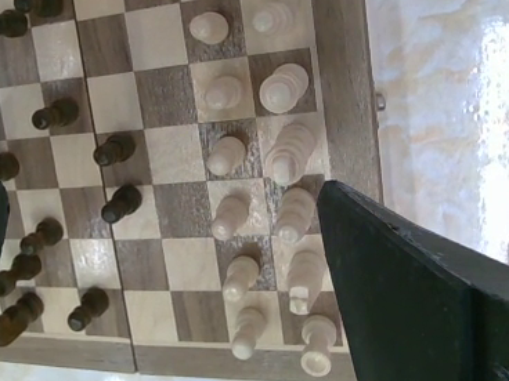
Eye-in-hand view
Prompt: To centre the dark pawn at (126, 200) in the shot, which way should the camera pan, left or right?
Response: left

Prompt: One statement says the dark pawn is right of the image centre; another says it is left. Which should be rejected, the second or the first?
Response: the first

